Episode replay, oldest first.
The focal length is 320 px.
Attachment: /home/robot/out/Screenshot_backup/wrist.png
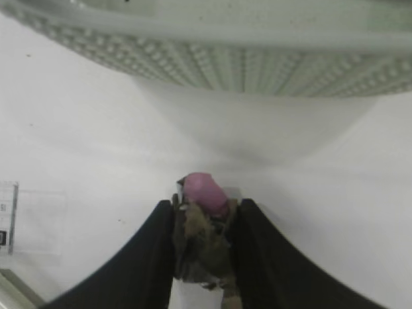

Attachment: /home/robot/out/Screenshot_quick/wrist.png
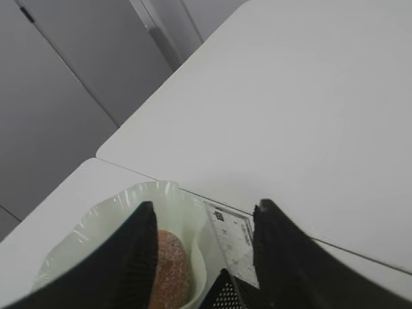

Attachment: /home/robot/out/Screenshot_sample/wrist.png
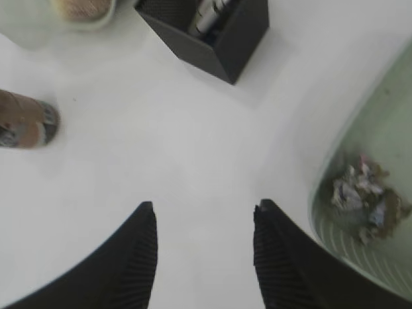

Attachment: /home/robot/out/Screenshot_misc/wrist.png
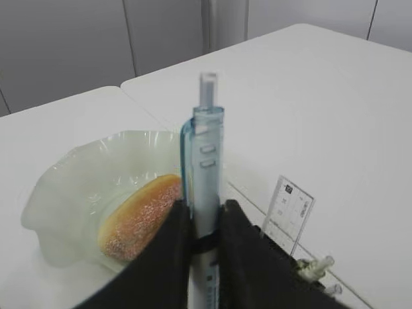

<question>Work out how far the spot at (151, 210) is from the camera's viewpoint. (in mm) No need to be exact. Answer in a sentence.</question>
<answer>From the viewpoint of this photo, the spot at (151, 210) is 336 mm away.</answer>
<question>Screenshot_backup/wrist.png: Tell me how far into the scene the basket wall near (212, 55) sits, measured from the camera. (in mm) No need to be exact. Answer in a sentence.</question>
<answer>The picture puts the basket wall near (212, 55) at a depth of 67 mm.</answer>
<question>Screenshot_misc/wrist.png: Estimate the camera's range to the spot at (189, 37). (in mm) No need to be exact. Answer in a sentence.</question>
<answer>The estimated depth of the spot at (189, 37) from the camera is 1297 mm.</answer>
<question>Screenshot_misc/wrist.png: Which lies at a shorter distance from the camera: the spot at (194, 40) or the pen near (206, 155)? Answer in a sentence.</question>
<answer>Measured from the camera, the closer of the spot at (194, 40) and the pen near (206, 155) is the pen near (206, 155).</answer>
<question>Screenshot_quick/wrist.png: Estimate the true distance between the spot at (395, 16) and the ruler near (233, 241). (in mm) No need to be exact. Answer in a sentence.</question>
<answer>As the crow flies, the spot at (395, 16) to the ruler near (233, 241) is 500 mm.</answer>
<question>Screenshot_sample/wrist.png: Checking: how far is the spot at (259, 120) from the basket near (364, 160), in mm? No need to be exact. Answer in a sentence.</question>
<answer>The 3D distance between the spot at (259, 120) and the basket near (364, 160) comes to 99 mm.</answer>
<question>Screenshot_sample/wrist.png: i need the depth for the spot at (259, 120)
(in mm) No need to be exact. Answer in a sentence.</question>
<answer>The spot at (259, 120) sits 318 mm from the camera.</answer>
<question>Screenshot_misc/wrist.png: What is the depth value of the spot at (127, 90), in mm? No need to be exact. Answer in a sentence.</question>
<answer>The camera sees the spot at (127, 90) at a depth of 697 mm.</answer>
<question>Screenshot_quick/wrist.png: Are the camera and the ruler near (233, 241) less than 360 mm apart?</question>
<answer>yes</answer>
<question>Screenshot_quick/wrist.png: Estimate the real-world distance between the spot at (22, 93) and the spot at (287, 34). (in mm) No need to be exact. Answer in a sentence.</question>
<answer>A string stretched from the spot at (22, 93) to the spot at (287, 34) would measure 758 mm.</answer>
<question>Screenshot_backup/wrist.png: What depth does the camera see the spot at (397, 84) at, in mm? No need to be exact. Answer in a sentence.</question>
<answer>The depth at the spot at (397, 84) is 83 mm.</answer>
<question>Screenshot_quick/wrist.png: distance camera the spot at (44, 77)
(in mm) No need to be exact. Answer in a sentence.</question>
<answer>The camera sees the spot at (44, 77) at a depth of 978 mm.</answer>
